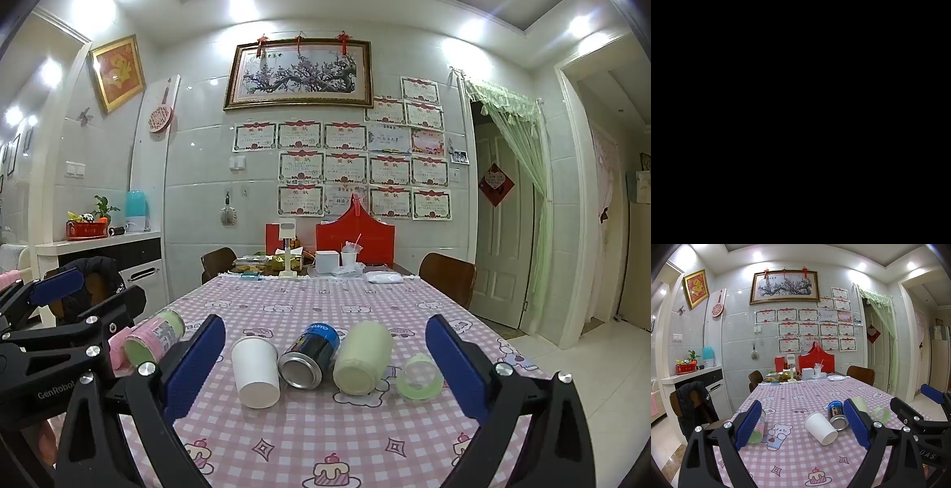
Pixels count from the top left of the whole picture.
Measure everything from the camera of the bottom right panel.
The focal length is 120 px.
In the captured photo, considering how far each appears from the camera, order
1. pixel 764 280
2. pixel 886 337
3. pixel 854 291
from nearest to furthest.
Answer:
pixel 764 280
pixel 854 291
pixel 886 337

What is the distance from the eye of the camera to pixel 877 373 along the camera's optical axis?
83.94 inches

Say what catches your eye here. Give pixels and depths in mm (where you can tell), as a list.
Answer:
- pale green cup (860, 403): 356 mm
- white paper cup (820, 428): 280 mm
- black jacket (684, 402)
- small clear green cup (881, 414)

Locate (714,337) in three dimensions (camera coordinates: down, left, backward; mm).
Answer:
(-455, 1252, -1242)

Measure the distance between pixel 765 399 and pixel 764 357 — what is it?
0.915 m

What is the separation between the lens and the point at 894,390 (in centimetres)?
178.9

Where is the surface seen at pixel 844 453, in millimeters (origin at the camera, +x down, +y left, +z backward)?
(215, -109, -222)

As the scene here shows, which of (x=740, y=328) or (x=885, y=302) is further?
(x=885, y=302)

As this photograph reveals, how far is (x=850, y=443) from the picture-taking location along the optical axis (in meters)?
0.259

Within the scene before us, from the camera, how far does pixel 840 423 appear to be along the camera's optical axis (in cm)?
31.5

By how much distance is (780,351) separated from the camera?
1.434 meters

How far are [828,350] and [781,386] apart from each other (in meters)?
0.911

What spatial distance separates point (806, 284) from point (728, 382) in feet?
5.821

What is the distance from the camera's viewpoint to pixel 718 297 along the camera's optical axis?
1.139 meters

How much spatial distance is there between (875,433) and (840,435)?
11.38 inches

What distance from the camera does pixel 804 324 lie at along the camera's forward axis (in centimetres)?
142.4

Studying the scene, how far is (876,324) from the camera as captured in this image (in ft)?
6.440

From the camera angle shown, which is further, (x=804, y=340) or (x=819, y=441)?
(x=804, y=340)
